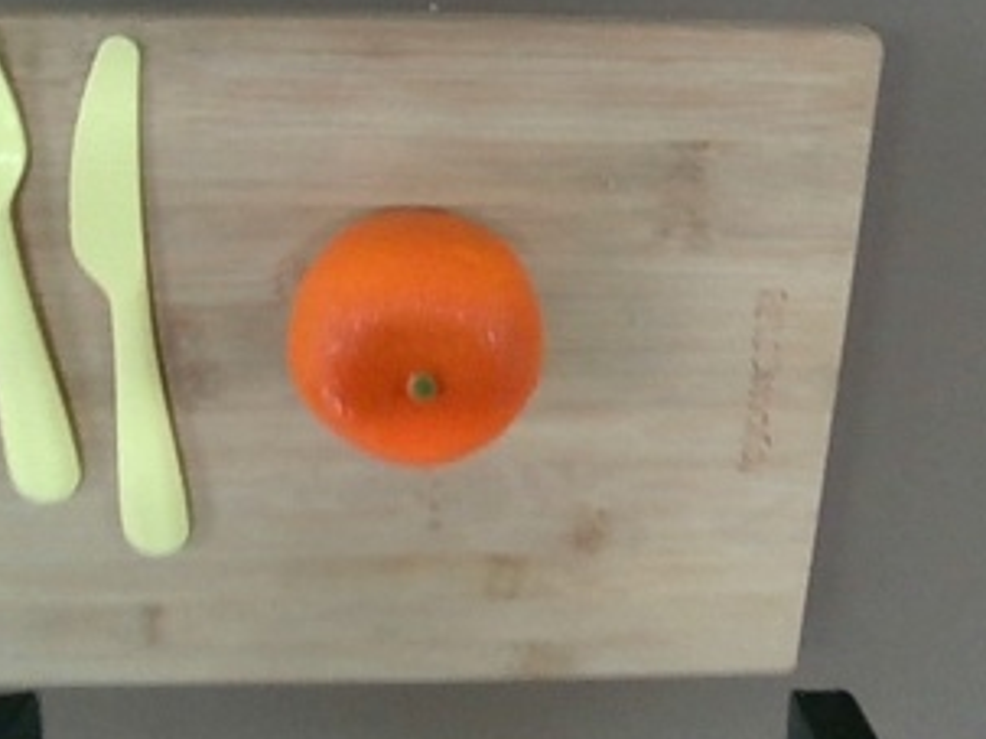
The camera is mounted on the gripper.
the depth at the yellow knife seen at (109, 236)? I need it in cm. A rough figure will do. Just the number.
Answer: 39
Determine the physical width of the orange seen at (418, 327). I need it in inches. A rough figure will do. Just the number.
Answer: 3
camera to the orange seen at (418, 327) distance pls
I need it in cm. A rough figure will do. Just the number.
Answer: 35
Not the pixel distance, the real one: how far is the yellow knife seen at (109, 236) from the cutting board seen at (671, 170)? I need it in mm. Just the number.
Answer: 175
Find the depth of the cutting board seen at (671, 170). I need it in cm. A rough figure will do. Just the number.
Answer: 39
